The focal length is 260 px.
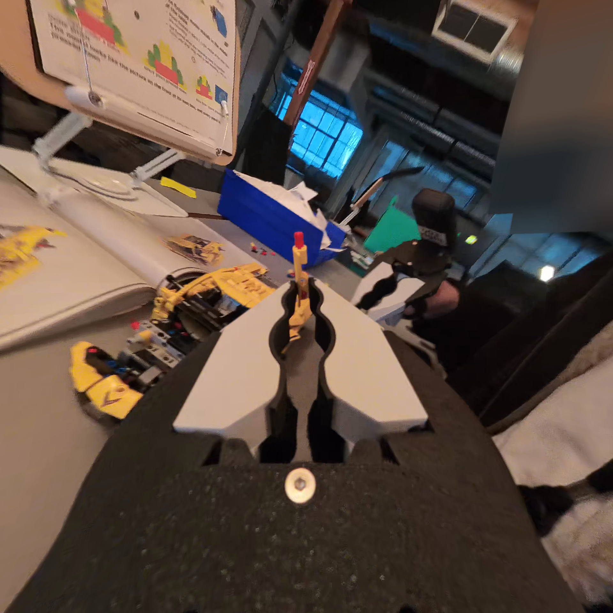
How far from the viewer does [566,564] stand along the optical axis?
0.16m

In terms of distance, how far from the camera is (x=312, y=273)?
611 mm

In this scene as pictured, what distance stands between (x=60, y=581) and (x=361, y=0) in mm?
1063

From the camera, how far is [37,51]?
23.9 cm

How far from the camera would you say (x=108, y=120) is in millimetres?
304

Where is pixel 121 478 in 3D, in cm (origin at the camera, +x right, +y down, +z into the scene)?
(-3.9, 3.6, 5.4)

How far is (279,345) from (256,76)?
6.22m

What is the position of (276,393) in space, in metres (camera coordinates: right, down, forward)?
(-0.009, 0.024, 0.072)

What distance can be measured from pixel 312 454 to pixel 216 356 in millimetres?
174

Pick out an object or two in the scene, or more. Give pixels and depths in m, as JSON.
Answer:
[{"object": "blue bin", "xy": [275, 219], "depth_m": 0.580}, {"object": "red pin", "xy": [298, 239], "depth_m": 0.133}, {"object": "stand", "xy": [78, 18], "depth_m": 0.258}, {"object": "open instruction booklet", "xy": [83, 265], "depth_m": 0.226}]

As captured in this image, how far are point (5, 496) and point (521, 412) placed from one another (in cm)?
38.4

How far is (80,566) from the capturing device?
4.2 centimetres

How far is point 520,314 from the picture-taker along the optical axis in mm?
352

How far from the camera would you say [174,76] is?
36.0 cm

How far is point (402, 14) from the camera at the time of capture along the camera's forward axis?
25.32 inches

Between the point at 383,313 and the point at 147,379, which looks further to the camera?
the point at 383,313

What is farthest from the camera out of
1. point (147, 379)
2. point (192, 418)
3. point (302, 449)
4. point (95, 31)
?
point (95, 31)

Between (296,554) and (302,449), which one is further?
(302,449)
